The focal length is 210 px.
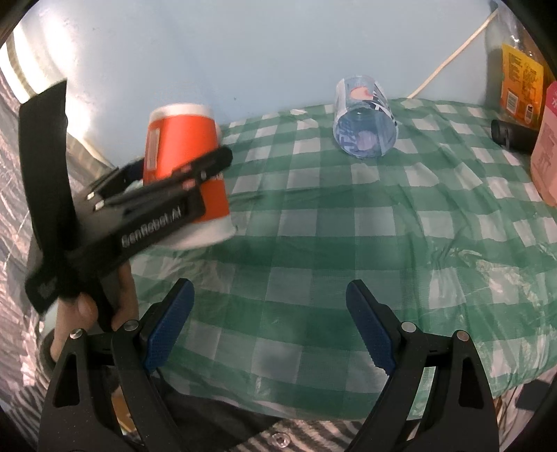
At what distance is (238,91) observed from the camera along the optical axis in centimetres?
33.9

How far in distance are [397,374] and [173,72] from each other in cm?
49.2

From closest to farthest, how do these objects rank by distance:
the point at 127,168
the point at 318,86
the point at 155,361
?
1. the point at 155,361
2. the point at 127,168
3. the point at 318,86

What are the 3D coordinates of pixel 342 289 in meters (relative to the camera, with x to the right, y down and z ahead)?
(0.054, 0.047, 0.151)

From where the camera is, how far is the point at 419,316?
11.5 cm

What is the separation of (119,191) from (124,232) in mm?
98

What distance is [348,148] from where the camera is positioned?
0.21 metres

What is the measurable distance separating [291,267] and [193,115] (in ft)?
0.48

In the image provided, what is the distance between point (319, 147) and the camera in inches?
10.00

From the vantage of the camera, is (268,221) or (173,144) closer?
(173,144)

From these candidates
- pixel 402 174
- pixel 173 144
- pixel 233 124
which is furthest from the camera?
pixel 233 124

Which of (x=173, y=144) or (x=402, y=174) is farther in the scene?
(x=402, y=174)

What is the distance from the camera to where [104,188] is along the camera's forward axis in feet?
0.44

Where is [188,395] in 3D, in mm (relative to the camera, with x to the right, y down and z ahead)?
(-73, 149, 135)

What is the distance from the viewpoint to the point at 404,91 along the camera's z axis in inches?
9.98

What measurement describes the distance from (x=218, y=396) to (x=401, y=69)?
18.40 inches

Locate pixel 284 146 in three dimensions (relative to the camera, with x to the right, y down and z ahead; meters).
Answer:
(0.019, -0.109, 0.281)

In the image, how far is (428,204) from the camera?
158mm

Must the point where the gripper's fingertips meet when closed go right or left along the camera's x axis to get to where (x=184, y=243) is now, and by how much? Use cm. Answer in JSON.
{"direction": "left", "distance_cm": 6.3}

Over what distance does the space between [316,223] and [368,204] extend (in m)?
0.05

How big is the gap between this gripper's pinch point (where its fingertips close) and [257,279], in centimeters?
5.5

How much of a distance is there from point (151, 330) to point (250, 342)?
0.10 meters

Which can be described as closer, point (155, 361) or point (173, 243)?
point (155, 361)

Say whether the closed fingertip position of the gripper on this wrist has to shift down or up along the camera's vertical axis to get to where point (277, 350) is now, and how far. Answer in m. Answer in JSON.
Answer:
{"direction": "down", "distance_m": 0.055}

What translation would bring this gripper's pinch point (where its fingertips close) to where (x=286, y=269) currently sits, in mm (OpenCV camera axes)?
(12, 0, 49)

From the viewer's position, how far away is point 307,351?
0.13 m

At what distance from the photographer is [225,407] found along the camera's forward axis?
0.401ft
